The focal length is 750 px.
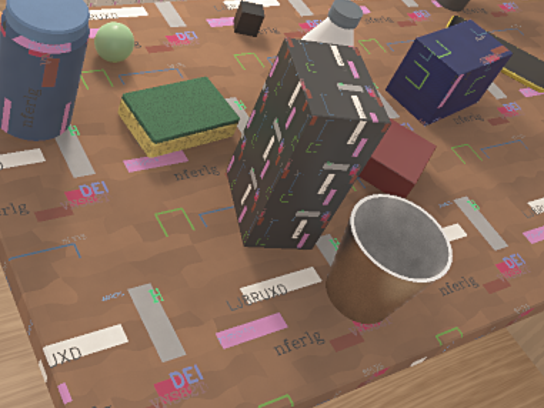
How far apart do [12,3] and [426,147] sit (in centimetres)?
45.9

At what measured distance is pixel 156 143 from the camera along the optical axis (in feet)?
2.32

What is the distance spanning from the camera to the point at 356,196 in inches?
31.10

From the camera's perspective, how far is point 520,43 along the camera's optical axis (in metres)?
1.13

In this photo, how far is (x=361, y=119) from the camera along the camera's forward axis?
589 mm

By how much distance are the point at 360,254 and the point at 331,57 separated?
6.51 inches

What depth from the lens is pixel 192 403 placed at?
0.58 m

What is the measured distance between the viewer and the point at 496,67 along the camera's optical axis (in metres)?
0.92

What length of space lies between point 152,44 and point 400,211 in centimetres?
35.1

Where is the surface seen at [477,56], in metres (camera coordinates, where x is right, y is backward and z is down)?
(0.239, -0.892, -0.173)

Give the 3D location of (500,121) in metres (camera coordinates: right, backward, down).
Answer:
(0.287, -0.972, -0.104)

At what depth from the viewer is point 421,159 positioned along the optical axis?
0.81 meters

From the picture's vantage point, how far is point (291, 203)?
0.66m

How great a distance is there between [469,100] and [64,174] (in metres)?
0.52

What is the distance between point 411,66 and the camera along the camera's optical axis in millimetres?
893

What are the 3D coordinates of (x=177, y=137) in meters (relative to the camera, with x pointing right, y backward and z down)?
(-0.091, -0.722, -0.064)
